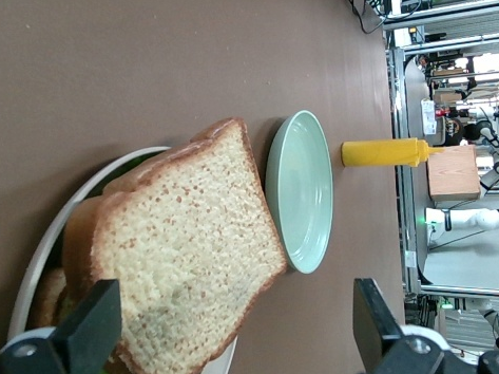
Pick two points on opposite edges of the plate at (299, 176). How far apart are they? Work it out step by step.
Physical size ≈ 19.1 cm
Edge pixels: (296, 269), (301, 111)
Size in pixels = √((301 - 296)² + (269 - 111)²) = 158 px
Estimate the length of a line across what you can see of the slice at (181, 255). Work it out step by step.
Physical size ≈ 11.1 cm
Edge pixels: (135, 169), (228, 344)
Size in pixels = √((228 - 135)² + (344 - 169)²) = 198 px
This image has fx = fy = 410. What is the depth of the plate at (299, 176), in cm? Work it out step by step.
Depth = focal length × physical size / size in pixels = 410 × 19.1 / 158 = 49.6 cm
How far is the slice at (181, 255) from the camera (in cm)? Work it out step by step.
Depth = focal length × physical size / size in pixels = 410 × 11.1 / 198 = 23.0 cm
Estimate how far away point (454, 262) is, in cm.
245.1
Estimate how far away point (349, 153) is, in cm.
77.5
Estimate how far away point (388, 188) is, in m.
1.31
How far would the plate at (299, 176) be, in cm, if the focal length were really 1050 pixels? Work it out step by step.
Depth = focal length × physical size / size in pixels = 1050 × 19.1 / 158 = 126.9 cm
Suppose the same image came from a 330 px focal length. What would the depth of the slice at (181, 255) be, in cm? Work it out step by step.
Depth = focal length × physical size / size in pixels = 330 × 11.1 / 198 = 18.5 cm
